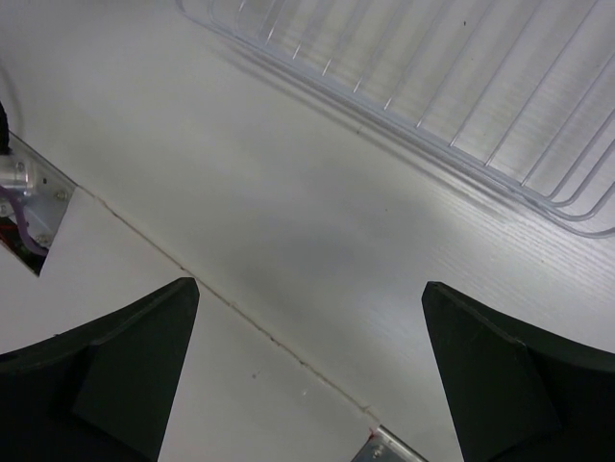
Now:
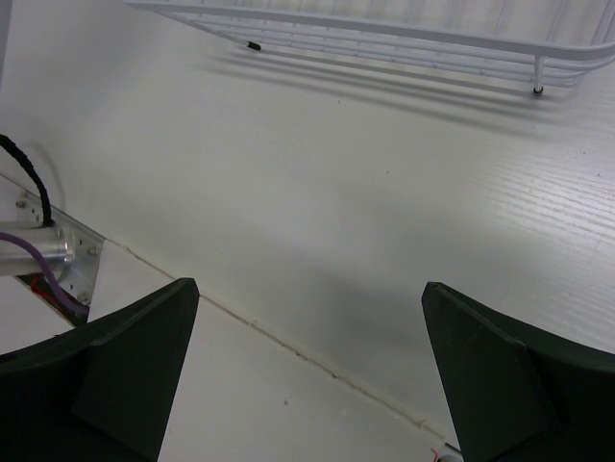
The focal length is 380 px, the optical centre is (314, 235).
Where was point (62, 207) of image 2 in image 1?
[21, 134]
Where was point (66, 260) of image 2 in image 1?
[26, 194]
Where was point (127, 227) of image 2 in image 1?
[106, 181]
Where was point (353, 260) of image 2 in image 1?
[338, 274]
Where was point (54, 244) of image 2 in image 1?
[11, 175]
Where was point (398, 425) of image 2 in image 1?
[346, 408]
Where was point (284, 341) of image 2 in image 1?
[261, 325]
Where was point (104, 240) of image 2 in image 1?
[75, 186]
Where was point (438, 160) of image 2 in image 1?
[430, 214]
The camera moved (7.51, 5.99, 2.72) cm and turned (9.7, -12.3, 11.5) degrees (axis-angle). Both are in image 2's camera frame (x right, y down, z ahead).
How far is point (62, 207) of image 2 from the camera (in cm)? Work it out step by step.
In image 1: (21, 134)
Lens distortion: small
With the camera's turn undone = (21, 134) rotated by (-9.7, 12.3, -11.5) degrees = (131, 253)
Shift in x = 131 − 62 = 69 px
Pixels from centre = 131 − 314 = -183 px
Depth = (focal length × move right − pixels from centre × move ahead) / shift = (380 × 7.51 − (-183) × 2.72) / 69 = (2853.8 − (-497.76)) / 69 = 3351.56 / 69 = 48.6 cm
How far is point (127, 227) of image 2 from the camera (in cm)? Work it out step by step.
In image 1: (106, 181)
Lens distortion: small
With the camera's turn undone = (106, 181) rotated by (-9.7, 12.3, -11.5) degrees = (202, 278)
Shift in x = 202 − 127 = 75 px
Pixels from centre = 202 − 314 = -112 px
Depth = (focal length × move right − pixels from centre × move ahead) / shift = (380 × 7.51 − (-112) × 2.72) / 75 = (2853.8 − (-304.64)) / 75 = 3158.44 / 75 = 42.1 cm
